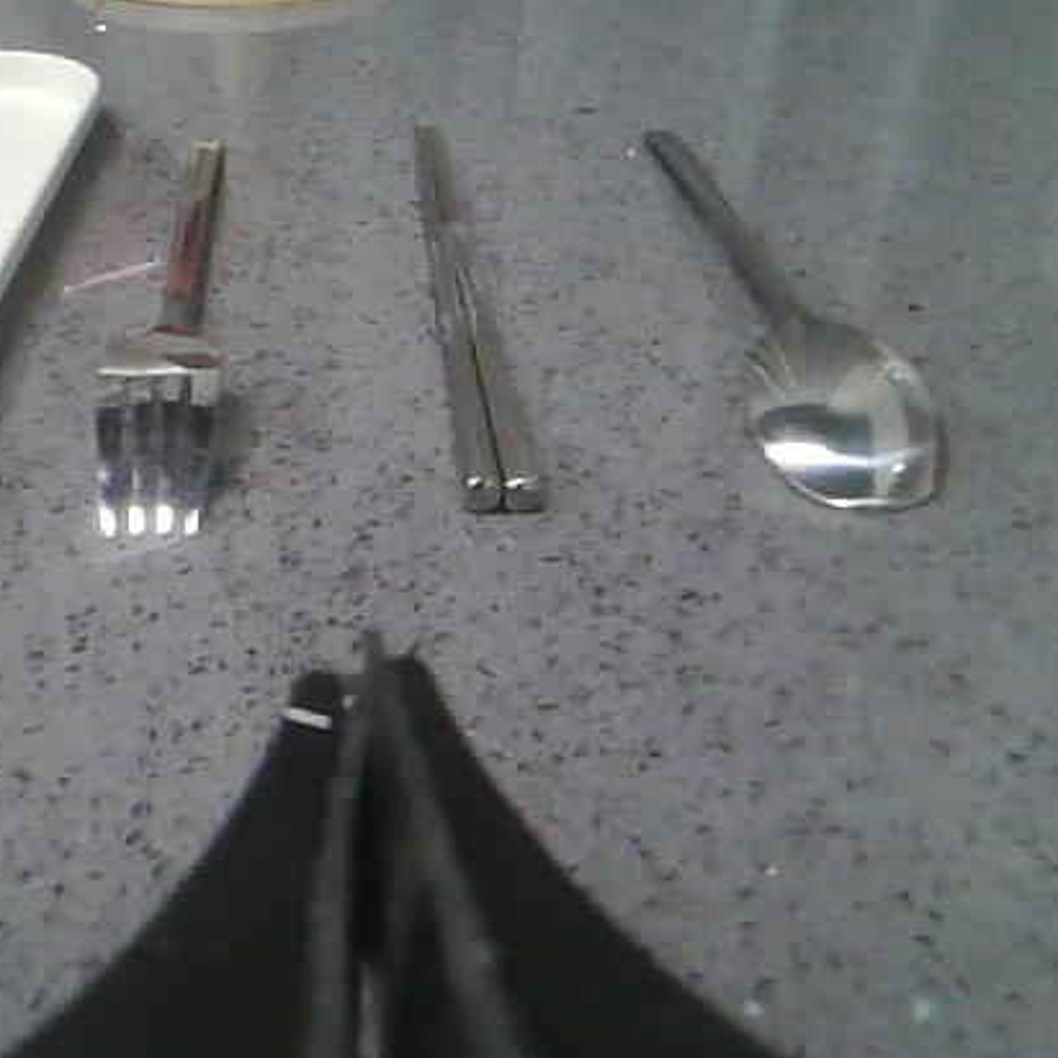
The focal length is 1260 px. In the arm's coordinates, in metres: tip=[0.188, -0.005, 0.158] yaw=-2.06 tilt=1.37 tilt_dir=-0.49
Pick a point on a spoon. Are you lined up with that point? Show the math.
Spoon: pixel (843, 418)
Spot straight below the gripper: below the image
Offset right in the image ≈ 0.092 m
Offset up in the image ≈ 0.129 m
Image right, in the arm's axes = (cos(yaw), sin(yaw)) = (cos(-2.06), sin(-2.06)) = (-0.470, -0.883)
Image up, in the arm's axes = (-sin(yaw), cos(yaw)) = (0.883, -0.470)
Move = offset right × image right + offset up × image up = 0.092 × (-0.470, -0.883) + 0.129 × (0.883, -0.470) = (0.071, -0.142) m
Target = tip + move = (0.188, -0.005) + (0.071, -0.142) = (0.259, -0.147) m
Length of the move = √(0.071² + (-0.142)²) = 0.159 m
Lined up (within 0.02 m)? 0.159 ≥ 0.02, so no
